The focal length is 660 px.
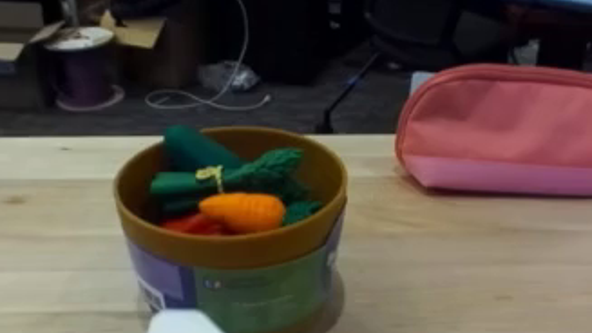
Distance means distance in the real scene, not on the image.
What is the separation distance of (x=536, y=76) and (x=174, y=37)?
2773mm

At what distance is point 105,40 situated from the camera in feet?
9.998

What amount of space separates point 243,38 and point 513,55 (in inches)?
63.84

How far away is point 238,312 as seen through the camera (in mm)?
387

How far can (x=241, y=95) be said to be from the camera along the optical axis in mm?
3176

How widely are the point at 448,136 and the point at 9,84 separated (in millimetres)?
2889

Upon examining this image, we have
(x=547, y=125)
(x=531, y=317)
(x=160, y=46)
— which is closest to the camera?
(x=531, y=317)

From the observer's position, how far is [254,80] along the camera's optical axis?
10.744 ft

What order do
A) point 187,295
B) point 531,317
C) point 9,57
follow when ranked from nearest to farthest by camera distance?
point 187,295, point 531,317, point 9,57

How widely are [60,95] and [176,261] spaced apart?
9.688ft

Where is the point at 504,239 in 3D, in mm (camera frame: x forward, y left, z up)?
(505, -163, -57)

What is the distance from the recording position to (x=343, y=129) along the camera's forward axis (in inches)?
107.99

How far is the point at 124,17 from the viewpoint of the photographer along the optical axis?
321.0 cm

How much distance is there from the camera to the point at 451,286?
0.457 meters

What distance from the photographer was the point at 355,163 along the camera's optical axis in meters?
0.621

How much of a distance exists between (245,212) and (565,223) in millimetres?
280

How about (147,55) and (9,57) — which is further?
(147,55)

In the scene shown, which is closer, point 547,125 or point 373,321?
point 373,321

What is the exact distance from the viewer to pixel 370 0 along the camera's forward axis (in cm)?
233.6

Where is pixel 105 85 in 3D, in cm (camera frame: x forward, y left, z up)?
(313.1, 87.5, 36.6)

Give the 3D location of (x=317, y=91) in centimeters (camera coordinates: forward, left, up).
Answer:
(319.9, -10.7, 35.5)

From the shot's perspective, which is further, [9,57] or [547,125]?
[9,57]

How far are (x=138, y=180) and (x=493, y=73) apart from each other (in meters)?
0.313
